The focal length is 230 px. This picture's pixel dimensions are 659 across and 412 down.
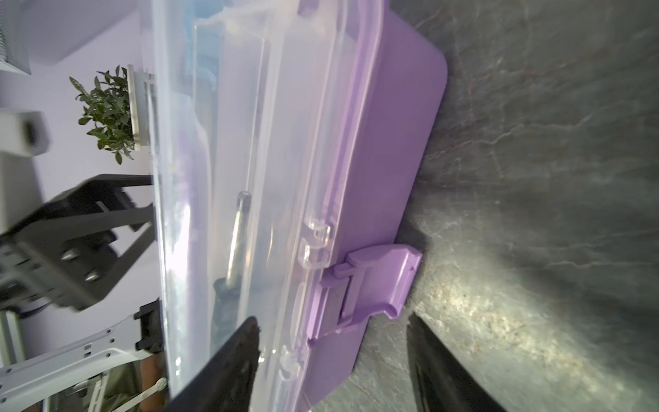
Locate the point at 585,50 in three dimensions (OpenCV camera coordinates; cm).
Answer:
(9.6, -5.2, 8.6)

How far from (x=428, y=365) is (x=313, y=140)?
0.282 feet

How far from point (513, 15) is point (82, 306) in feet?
0.990

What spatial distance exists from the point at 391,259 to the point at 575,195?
8.1 centimetres

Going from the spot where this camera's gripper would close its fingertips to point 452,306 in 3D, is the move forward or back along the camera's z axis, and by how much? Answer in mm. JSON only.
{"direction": "forward", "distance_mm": 36}

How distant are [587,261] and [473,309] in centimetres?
5.2

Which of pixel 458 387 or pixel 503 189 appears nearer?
pixel 458 387

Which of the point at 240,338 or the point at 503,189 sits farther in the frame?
the point at 503,189

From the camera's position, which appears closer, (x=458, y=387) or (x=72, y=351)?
(x=458, y=387)

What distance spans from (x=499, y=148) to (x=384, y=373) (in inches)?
6.43

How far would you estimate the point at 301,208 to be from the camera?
93 millimetres

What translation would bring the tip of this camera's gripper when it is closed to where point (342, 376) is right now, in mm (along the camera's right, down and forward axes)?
(9, 79, 88)

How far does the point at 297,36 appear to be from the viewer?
2.92 inches

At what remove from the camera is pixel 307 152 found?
86 mm

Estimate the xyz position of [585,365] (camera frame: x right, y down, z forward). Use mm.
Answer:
(103, 62, 93)

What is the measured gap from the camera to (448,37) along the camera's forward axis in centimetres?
12.2

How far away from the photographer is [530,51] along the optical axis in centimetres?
9.8

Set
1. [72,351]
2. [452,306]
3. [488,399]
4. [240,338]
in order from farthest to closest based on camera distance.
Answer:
[72,351] > [452,306] > [240,338] > [488,399]

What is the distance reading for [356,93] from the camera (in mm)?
79

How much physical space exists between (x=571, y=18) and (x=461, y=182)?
0.070m

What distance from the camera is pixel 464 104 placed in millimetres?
119

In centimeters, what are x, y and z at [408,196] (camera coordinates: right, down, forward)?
(4.8, -0.3, 14.0)

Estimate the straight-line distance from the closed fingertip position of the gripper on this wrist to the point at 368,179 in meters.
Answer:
0.063

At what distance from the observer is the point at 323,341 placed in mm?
130

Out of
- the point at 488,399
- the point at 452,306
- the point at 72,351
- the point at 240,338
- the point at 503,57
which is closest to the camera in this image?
the point at 488,399

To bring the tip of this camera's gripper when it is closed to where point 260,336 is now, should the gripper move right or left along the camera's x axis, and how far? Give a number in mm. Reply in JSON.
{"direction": "left", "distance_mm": 33}

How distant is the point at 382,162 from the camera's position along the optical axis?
109 mm
